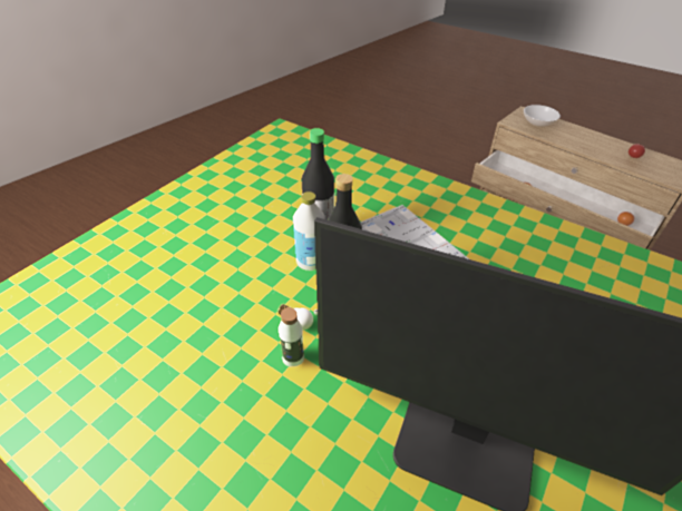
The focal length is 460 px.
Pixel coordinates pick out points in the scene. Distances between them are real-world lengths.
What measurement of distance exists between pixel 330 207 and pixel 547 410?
0.621 m

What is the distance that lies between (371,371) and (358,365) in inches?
0.93

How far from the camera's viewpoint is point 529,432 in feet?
2.257

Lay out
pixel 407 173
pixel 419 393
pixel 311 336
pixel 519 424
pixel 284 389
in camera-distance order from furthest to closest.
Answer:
pixel 407 173
pixel 311 336
pixel 284 389
pixel 419 393
pixel 519 424

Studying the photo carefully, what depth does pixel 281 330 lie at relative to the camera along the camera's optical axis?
83.3 centimetres

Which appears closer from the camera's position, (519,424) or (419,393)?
(519,424)

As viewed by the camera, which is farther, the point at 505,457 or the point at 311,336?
the point at 311,336

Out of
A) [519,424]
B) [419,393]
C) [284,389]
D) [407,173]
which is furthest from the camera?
[407,173]

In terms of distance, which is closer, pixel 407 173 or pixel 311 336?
pixel 311 336

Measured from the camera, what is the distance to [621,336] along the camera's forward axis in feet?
1.668

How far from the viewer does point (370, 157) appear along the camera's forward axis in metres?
1.457

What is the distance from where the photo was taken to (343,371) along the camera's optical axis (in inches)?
30.81

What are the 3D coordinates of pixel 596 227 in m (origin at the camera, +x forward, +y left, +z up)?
(1.878, -1.046, 0.114)

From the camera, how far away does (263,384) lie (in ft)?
2.843

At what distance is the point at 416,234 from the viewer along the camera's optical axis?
3.896 ft

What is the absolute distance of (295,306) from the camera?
39.61 inches

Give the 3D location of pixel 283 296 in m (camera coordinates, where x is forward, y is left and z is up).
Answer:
(1.027, 0.128, -0.092)

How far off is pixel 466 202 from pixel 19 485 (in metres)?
1.684

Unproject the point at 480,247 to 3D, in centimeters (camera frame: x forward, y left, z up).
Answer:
(115.4, -35.1, 2.0)

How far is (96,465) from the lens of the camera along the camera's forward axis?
0.755m

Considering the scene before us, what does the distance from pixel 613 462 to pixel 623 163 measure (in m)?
1.611

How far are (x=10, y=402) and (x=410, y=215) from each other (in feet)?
3.155

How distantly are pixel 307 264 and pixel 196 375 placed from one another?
34.7 centimetres
